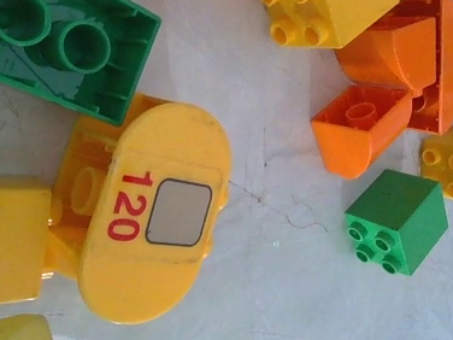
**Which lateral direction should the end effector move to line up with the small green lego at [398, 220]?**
right

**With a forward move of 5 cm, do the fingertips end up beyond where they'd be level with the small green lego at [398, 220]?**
no

